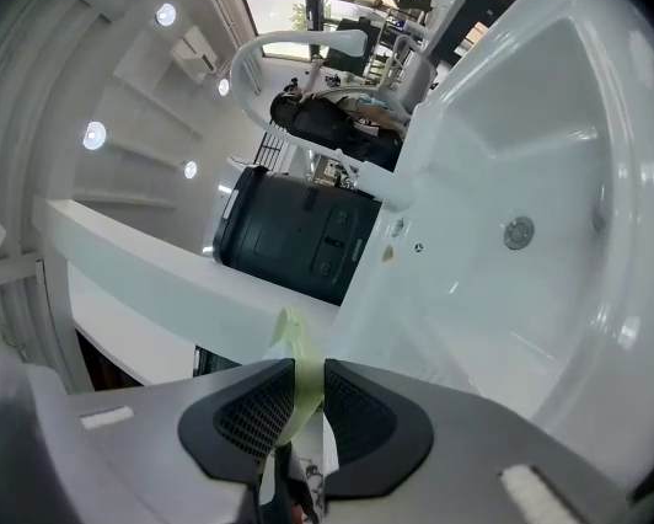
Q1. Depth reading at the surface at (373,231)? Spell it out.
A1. Forty-two centimetres

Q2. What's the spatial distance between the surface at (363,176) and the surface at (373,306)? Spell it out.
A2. Twenty-four centimetres

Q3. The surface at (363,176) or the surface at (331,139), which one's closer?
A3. The surface at (363,176)

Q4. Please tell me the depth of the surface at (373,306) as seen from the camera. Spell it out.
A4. Thirty-five centimetres

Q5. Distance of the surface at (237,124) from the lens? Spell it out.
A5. Four hundred sixty-three centimetres

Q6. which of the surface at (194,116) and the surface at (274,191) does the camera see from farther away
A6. The surface at (194,116)

